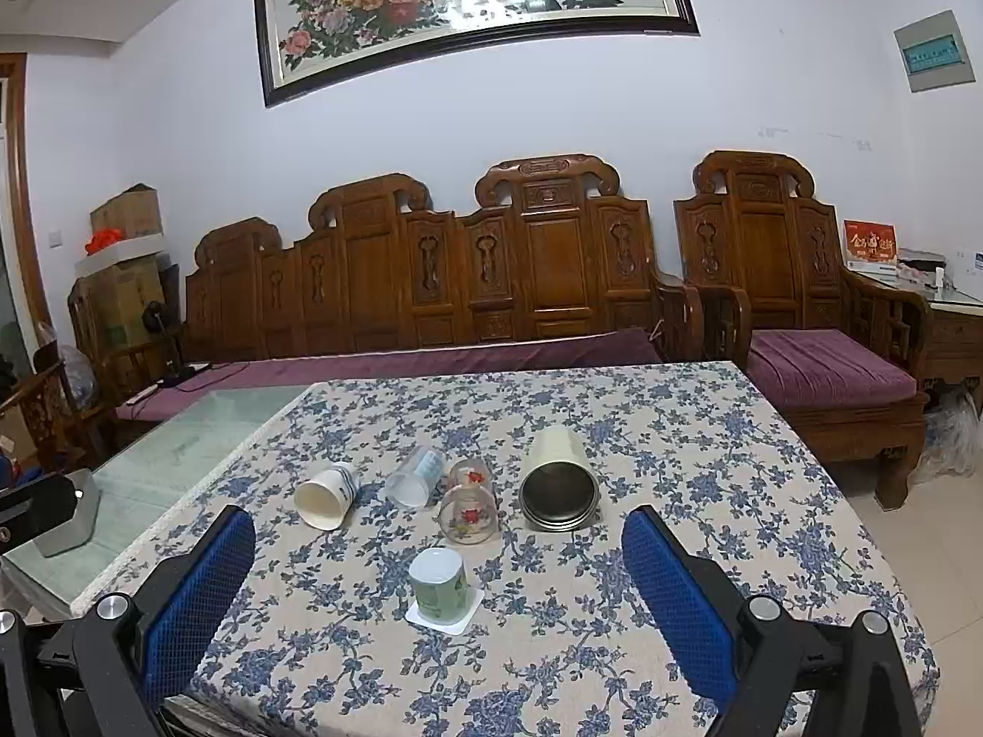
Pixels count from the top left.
Input: What's the distance from my viewpoint to the white paper cup near (323, 498) in metres? Answer in a sentence.
Output: It's roughly 0.547 metres from the lens.
Input: Does the white paper cup near (323, 498) fit in 0.027 metres of space side to side?
Output: no
